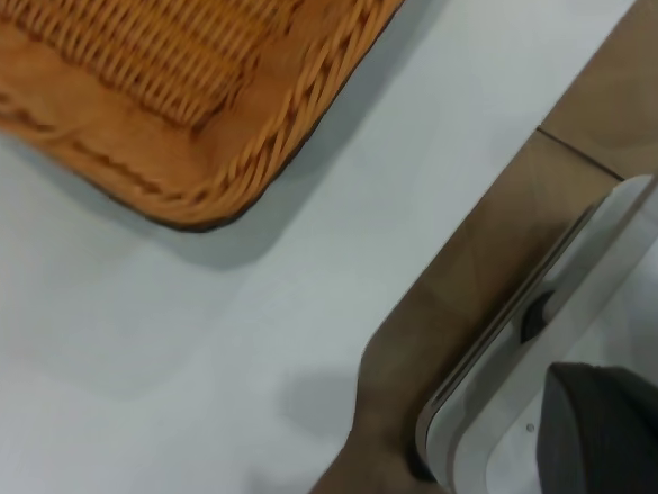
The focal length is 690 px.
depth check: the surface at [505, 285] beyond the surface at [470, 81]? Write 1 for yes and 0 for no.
1
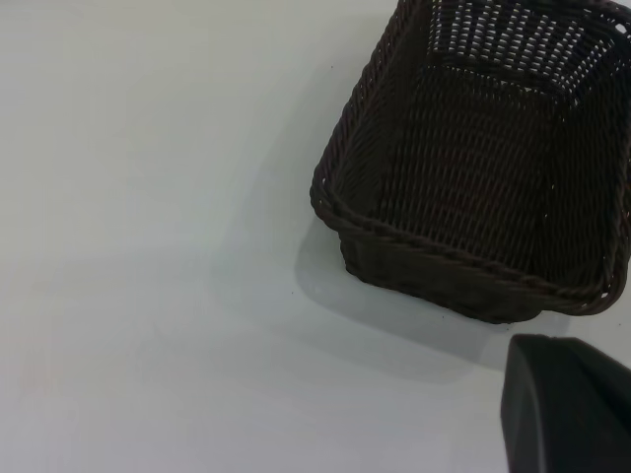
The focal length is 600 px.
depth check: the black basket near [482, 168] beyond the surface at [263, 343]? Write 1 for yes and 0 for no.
1
